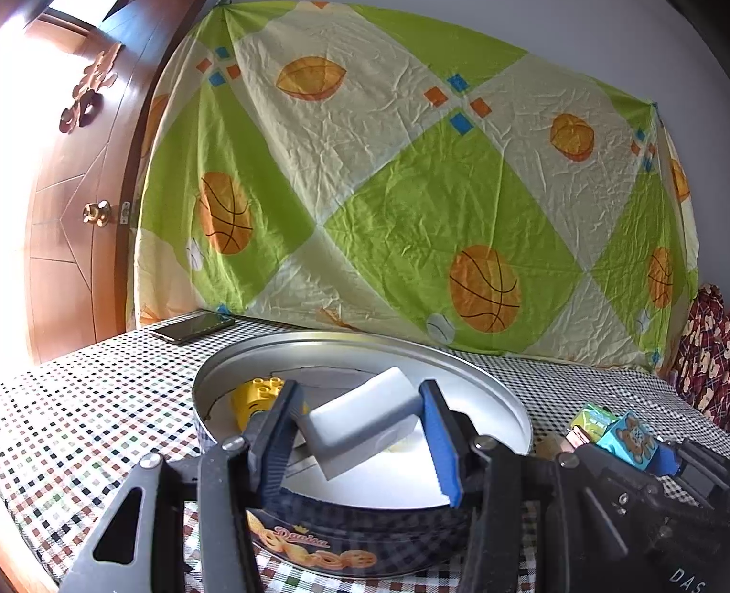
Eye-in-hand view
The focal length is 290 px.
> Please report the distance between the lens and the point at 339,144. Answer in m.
~0.478 m
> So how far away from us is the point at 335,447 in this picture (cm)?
~9.4 cm
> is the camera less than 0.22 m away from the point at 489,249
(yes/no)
No
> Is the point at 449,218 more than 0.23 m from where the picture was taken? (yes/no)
Yes
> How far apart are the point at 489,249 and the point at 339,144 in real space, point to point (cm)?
~33.1 cm
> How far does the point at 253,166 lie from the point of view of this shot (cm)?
~49.8 cm
